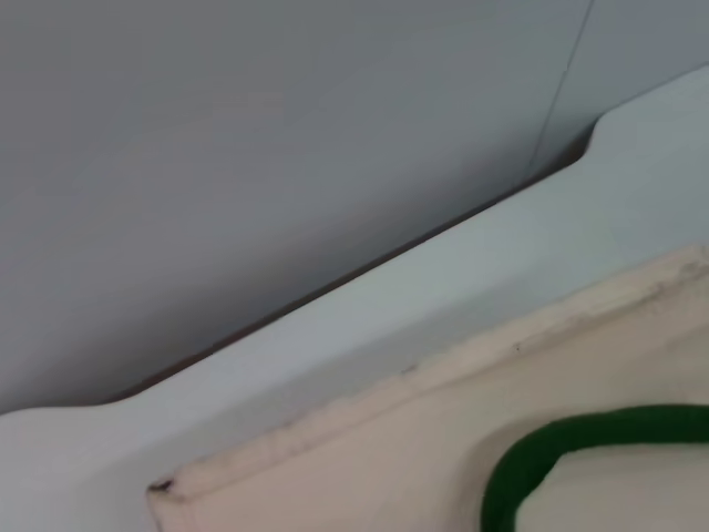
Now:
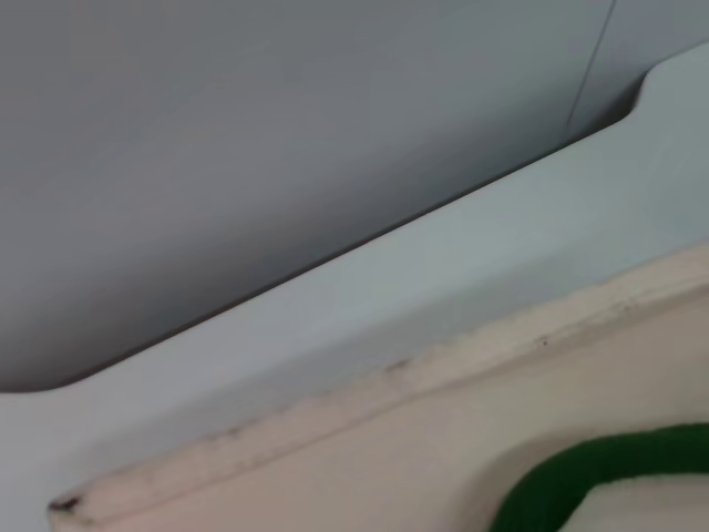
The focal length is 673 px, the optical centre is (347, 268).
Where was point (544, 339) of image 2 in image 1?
[517, 346]
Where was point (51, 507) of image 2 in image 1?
[150, 488]
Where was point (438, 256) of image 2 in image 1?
[428, 282]
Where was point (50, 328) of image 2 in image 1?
[112, 354]
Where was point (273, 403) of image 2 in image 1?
[300, 409]
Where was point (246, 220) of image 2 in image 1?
[269, 258]
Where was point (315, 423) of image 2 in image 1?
[347, 416]
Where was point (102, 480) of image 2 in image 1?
[189, 465]
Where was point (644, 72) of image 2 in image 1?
[594, 120]
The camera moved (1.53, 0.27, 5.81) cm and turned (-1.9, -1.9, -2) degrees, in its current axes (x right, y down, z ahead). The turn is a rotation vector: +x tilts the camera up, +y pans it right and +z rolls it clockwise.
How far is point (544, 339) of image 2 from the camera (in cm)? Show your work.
Match in image 1: (517, 346)
Lens distortion: small
Corrected for the turn = (517, 346) rotated by (1.9, 1.9, 2) degrees = (538, 330)
Disparity in y = 330 − 339 = -9 px, too small to triangulate
Depth by eye ≈ 19.6 cm
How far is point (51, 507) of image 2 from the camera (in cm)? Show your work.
Match in image 1: (150, 488)
Lens distortion: small
Corrected for the turn = (150, 488) rotated by (1.9, 1.9, 2) degrees = (169, 455)
Disparity in x = 169 − 51 = 118 px
Pixels from centre = 169 − 347 = -178 px
Depth = (focal length × move right − pixels from centre × move ahead) / disparity = (673 × 1.53 − (-178) × 5.81) / 118 = (1029.69 − (-1034.18)) / 118 = 2063.87 / 118 = 17.5 cm
